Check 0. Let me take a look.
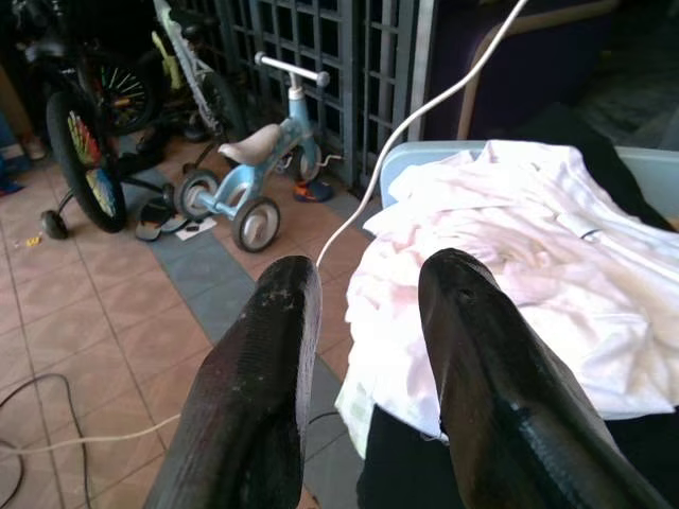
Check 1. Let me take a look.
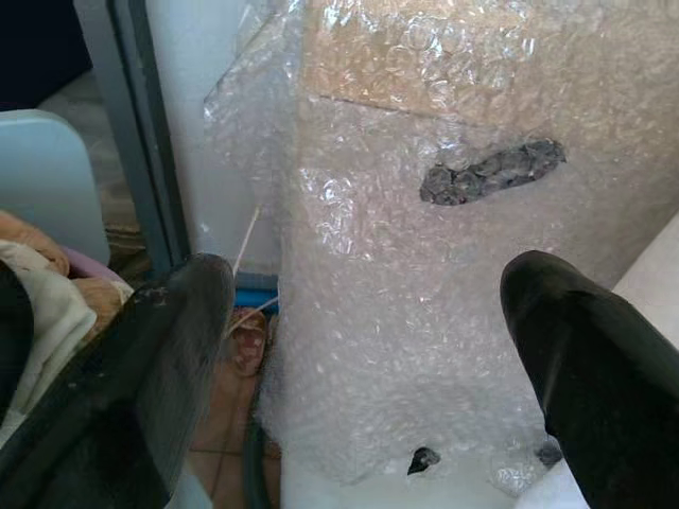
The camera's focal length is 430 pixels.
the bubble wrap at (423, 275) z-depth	201 millimetres
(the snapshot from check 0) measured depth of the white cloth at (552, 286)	274 millimetres
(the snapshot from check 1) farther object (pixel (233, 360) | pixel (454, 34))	pixel (233, 360)
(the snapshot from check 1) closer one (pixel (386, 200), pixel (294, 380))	pixel (386, 200)
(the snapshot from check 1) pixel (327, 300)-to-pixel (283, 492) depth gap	306 millimetres
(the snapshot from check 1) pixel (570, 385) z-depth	73 millimetres
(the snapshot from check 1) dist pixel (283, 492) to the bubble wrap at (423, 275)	451 millimetres
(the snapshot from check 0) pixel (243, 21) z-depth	1611 millimetres
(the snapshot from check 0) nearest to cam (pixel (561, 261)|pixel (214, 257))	pixel (561, 261)
